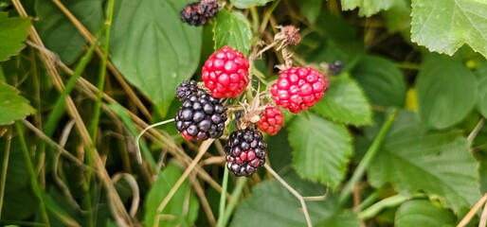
Question: How about the berry cluster at pixel <233, 85>, does it exceed 0.033 m across?
Answer: yes

Question: Across, is the unripe red blackberry at pixel <298, 88> bigger than 0.04 m?
Answer: no

Question: Tell me how far into the scene the berry cluster at pixel <233, 85> sits, measured from the camera.
Answer: I'd say 0.297 m.

Question: What does the blackberry at pixel <201, 117> measure across?
Answer: 0.017 m

